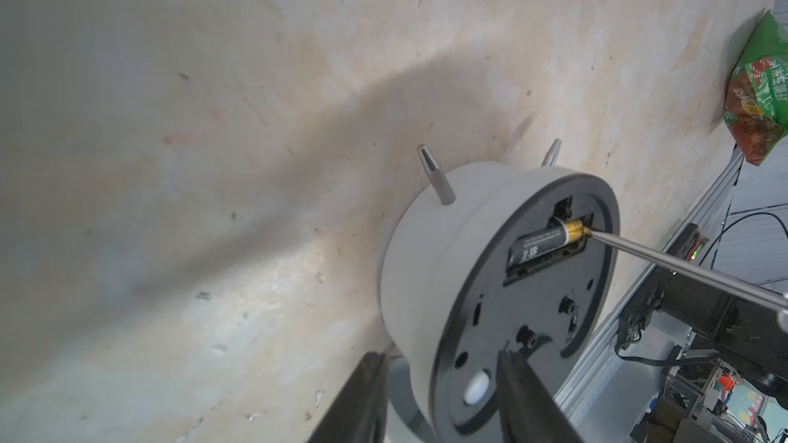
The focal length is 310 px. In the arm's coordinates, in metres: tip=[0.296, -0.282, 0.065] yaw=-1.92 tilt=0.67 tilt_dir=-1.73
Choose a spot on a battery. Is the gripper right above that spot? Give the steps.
Battery: pixel (547, 241)
Where the gripper would land: (432, 358)
Offset right in the picture ~ 0.046 m
Offset up in the picture ~ 0.024 m
Picture right, in the arm's axes = (cos(yaw), sin(yaw)) = (cos(-1.92), sin(-1.92)) = (-0.342, -0.940)
Picture up, in the arm's axes = (-sin(yaw), cos(yaw)) = (0.940, -0.342)
Move = offset right * picture right + offset up * picture up = 0.046 * (-0.342, -0.940) + 0.024 * (0.940, -0.342) = (0.007, -0.051) m
Goal = tip + move = (0.296, -0.282) + (0.007, -0.051) = (0.303, -0.333) m
Distance to move = sqrt(0.007**2 + (-0.051)**2) = 0.051 m
Lined up (within 0.02 m)? 0.051 >= 0.02, so no
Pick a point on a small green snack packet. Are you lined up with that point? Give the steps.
Small green snack packet: pixel (765, 87)
Where the gripper would land: (432, 358)
Offset right in the picture ~ 0.424 m
Offset up in the picture ~ 0.054 m
Picture right, in the arm's axes = (cos(yaw), sin(yaw)) = (cos(-1.92), sin(-1.92)) = (-0.342, -0.940)
Picture up, in the arm's axes = (-sin(yaw), cos(yaw)) = (0.940, -0.342)
Move = offset right * picture right + offset up * picture up = 0.424 * (-0.342, -0.940) + 0.054 * (0.940, -0.342) = (-0.094, -0.417) m
Goal = tip + move = (0.296, -0.282) + (-0.094, -0.417) = (0.202, -0.699) m
Distance to move = sqrt((-0.094)**2 + (-0.417)**2) = 0.427 m
Lined up (within 0.02 m)? 0.427 >= 0.02, so no
